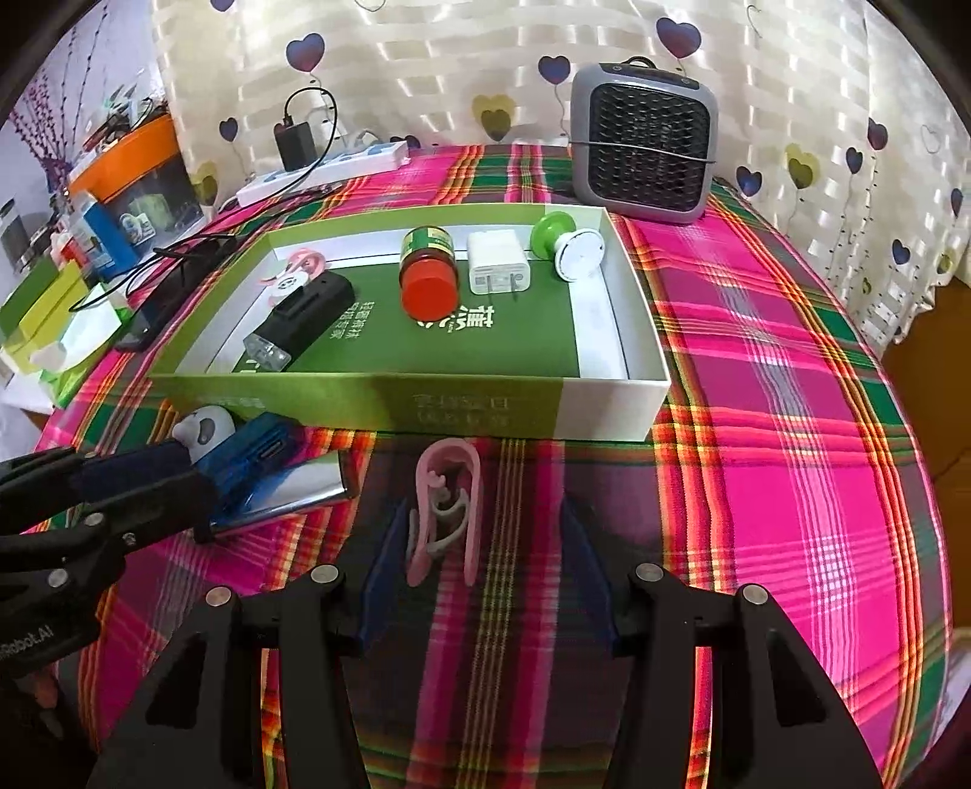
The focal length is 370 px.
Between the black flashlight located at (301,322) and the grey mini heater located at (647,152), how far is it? Roughly 26.3 centimetres in a straight line.
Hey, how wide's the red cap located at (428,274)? Maybe 2.7 centimetres.
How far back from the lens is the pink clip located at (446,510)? Roughly 12.6 centimetres from the viewpoint.
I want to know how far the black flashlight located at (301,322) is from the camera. I'd say 17.4 centimetres.
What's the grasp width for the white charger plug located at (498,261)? The white charger plug located at (498,261): about 3.1 centimetres.
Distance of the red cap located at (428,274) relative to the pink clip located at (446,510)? Best guess: 10.8 centimetres.
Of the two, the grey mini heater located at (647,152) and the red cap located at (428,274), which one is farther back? That would be the grey mini heater.
